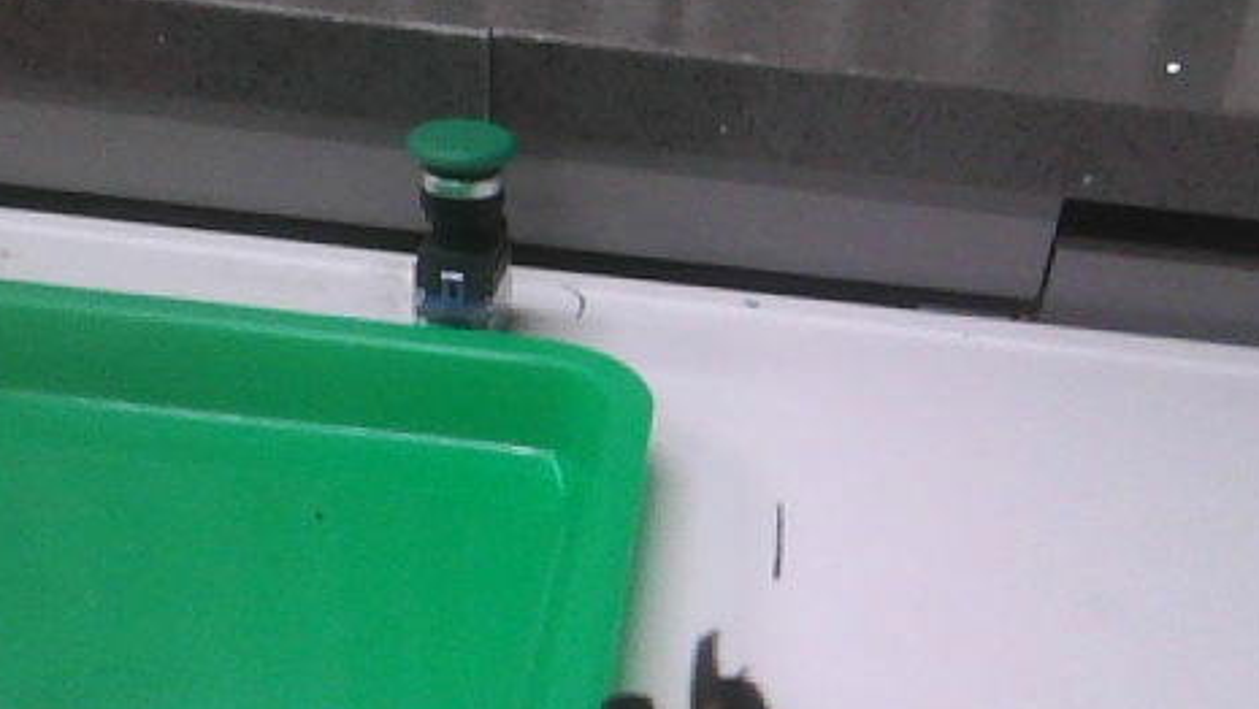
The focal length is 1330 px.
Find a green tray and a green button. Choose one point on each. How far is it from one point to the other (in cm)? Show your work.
Green tray: pixel (215, 615), depth ≈ 35.2 cm
Green button: pixel (456, 147), depth ≈ 45.4 cm
Offset across the image ≈ 15.3 cm
Depth offset = 45.4 - 35.2 = 10.2 cm
Straight-line distance = √(offset across the image² + depth offset²) = √(15.3² + 10.2²) = 18.4 cm
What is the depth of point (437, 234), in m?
0.469
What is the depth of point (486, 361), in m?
0.424
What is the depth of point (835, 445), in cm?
45.3
